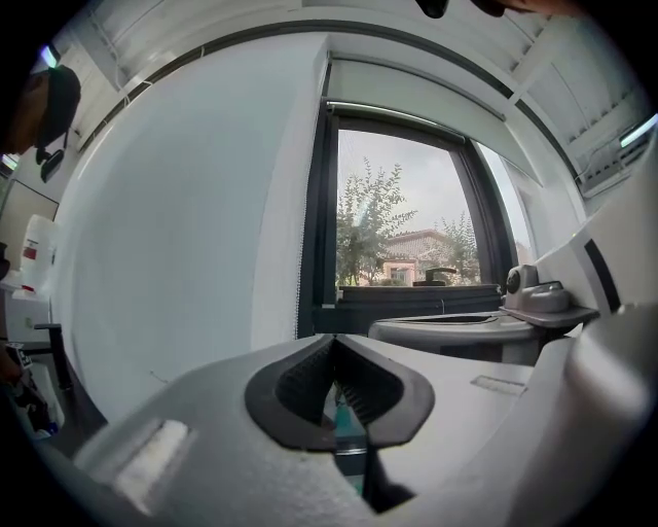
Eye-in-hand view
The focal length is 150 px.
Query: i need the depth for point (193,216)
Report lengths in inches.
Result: 5.1 in
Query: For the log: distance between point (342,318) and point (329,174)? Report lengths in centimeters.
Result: 42.1 cm
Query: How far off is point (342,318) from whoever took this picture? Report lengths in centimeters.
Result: 37.2 cm
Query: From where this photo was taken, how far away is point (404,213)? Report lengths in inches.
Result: 19.5 in
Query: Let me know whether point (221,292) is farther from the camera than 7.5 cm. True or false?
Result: True
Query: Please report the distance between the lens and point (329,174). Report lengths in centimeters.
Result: 44.6 cm
